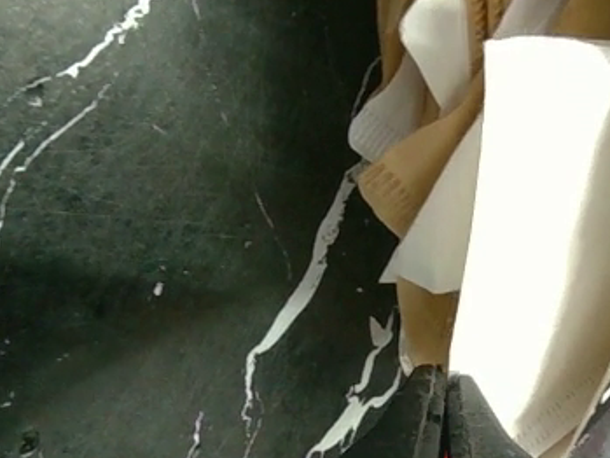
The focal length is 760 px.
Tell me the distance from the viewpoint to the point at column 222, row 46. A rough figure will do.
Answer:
13 centimetres.
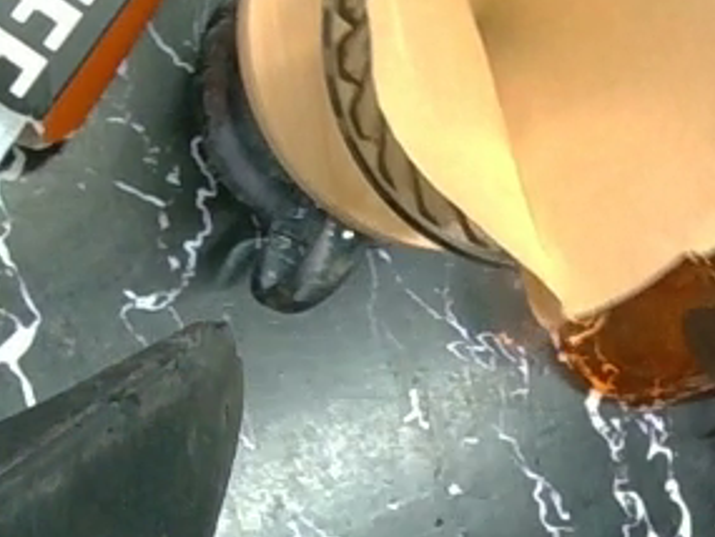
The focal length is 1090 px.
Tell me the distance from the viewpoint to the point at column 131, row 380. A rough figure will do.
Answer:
13 centimetres.
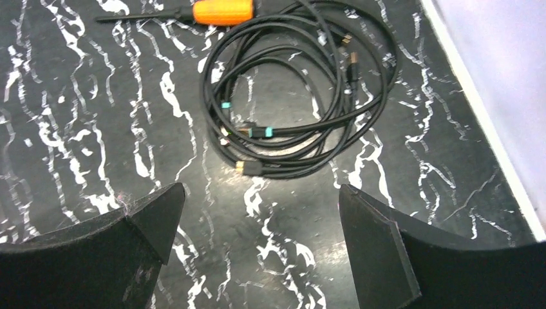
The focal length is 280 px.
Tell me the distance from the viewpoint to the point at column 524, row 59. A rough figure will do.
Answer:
25 centimetres.
